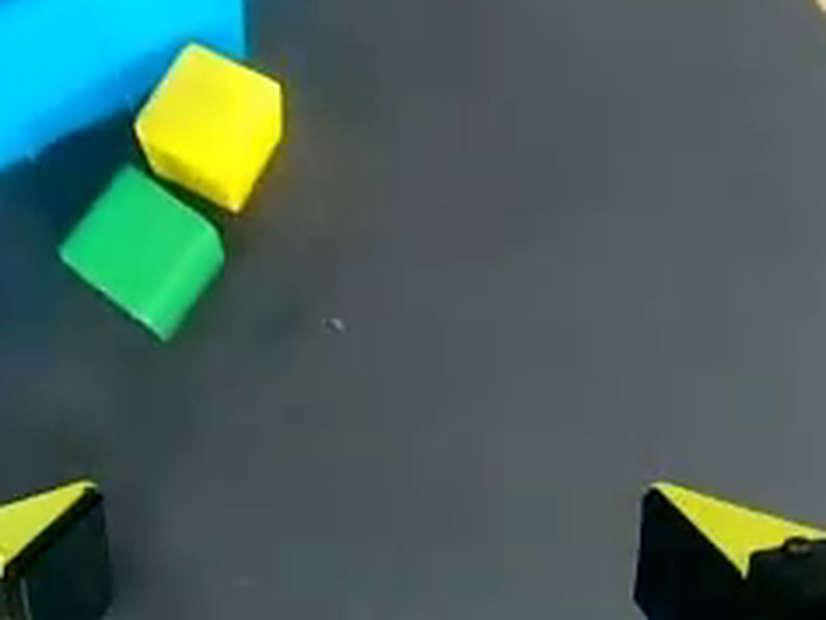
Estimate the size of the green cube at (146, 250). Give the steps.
Actual span ≈ 3.1 cm
Edges: (110, 299), (184, 201)
Span in the image = √((184 − 110)² + (299 − 201)²) = 123 px
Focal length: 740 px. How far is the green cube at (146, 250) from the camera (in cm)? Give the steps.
Distance from the camera = focal length × actual span ÷ span in the image = 740 × 3.1 ÷ 123 = 18.7 cm
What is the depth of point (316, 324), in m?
0.201
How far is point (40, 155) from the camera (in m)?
0.205
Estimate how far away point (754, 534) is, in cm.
8.2
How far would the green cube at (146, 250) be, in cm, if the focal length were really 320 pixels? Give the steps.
Distance from the camera = focal length × actual span ÷ span in the image = 320 × 3.1 ÷ 123 = 8.1 cm
